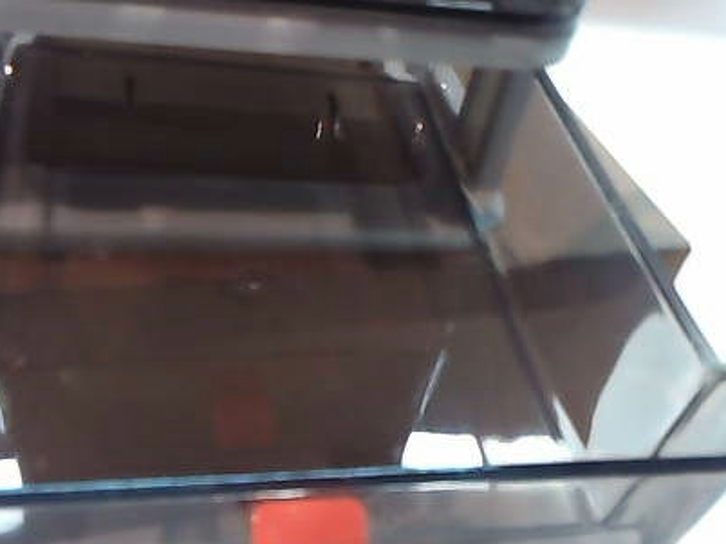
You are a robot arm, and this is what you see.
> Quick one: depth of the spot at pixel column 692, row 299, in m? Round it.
0.35 meters.
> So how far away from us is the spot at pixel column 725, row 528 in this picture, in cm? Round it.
Approximately 26 centimeters.
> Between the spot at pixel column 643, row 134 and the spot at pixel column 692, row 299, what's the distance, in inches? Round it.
Approximately 6 inches.
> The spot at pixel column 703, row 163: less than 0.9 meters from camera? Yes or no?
Yes
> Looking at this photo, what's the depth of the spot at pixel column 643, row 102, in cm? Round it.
It's about 49 centimeters away.
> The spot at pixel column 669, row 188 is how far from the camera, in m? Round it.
Roughly 0.42 meters.
